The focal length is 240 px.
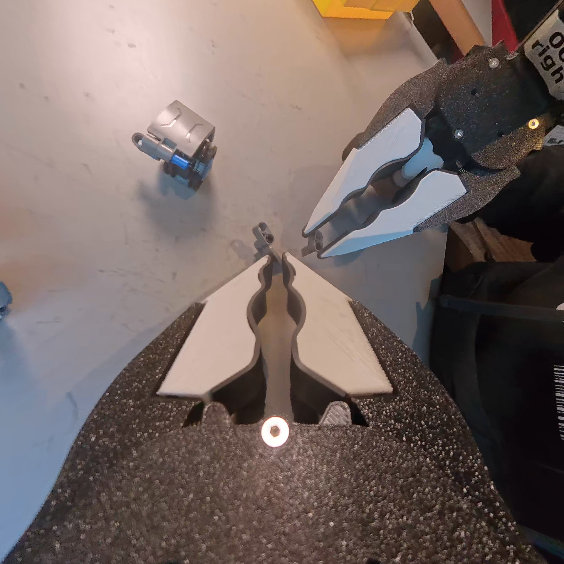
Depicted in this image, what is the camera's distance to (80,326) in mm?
115

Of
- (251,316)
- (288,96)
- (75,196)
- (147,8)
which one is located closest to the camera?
(251,316)

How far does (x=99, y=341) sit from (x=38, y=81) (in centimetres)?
14.4

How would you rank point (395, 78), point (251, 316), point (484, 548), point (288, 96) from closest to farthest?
point (484, 548) → point (251, 316) → point (288, 96) → point (395, 78)

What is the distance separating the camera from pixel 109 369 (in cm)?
11.6

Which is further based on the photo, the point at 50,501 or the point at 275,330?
the point at 275,330

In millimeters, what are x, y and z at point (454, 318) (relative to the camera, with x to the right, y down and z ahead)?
(167, 35, 229)

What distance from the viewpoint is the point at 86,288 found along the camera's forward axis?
0.119m

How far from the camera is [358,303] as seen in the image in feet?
0.319

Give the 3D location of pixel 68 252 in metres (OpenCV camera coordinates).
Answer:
(-0.107, -0.015, 0.119)

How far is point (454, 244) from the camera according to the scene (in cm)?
40.2

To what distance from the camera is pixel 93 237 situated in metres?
0.125

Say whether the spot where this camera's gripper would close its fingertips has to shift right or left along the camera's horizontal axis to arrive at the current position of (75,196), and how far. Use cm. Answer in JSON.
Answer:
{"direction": "left", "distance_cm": 10.9}

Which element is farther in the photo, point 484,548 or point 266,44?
point 266,44

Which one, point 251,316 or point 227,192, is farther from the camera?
point 227,192

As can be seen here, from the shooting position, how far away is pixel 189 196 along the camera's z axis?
0.157m

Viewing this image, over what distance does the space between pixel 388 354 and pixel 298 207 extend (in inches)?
6.13

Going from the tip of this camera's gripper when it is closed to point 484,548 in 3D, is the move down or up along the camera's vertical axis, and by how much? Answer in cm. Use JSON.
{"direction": "down", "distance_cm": 5.7}

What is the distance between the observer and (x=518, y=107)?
0.469ft

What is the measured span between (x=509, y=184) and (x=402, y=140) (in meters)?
0.221

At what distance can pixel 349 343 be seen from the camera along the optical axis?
7.9 centimetres

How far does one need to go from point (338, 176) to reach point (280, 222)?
55 millimetres

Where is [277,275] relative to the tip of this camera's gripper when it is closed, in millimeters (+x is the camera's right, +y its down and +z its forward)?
(-3, 10, 25)

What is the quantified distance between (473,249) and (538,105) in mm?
2485

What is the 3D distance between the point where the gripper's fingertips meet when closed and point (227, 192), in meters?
0.067

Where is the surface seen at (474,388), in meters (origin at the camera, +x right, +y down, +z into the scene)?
(0.155, 0.085, 0.190)
